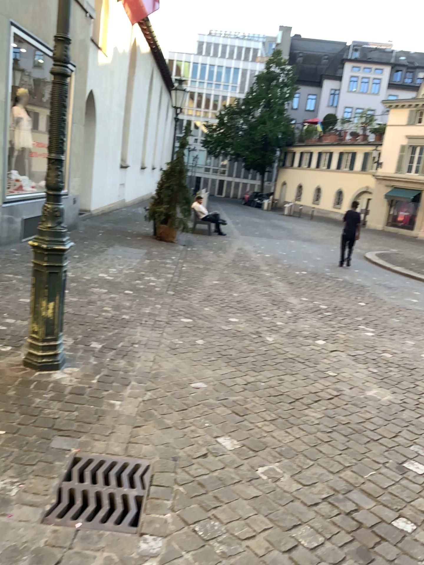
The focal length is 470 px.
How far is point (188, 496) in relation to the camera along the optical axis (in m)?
2.01

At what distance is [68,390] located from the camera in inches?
111

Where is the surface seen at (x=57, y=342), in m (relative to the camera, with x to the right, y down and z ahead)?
(-1.11, 0.48, 3.42)

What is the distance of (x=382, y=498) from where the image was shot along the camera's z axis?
2.22 metres

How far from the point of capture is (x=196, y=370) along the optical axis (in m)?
3.49

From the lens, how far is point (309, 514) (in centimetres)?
202

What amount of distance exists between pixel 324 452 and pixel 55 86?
2.64 metres

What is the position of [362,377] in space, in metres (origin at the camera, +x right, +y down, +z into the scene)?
(1.22, 0.82, 3.84)

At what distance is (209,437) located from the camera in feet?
8.37

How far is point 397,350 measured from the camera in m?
4.73

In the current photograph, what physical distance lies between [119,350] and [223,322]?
1510mm

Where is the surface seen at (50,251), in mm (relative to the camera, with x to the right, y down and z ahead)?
(-1006, -155, 2967)

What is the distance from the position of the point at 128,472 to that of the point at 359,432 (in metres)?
1.46

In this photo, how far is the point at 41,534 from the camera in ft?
5.58

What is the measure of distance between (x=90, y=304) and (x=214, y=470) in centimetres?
292

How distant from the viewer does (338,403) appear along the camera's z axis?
3.24m

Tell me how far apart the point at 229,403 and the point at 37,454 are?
125 cm

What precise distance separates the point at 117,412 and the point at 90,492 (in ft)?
2.27
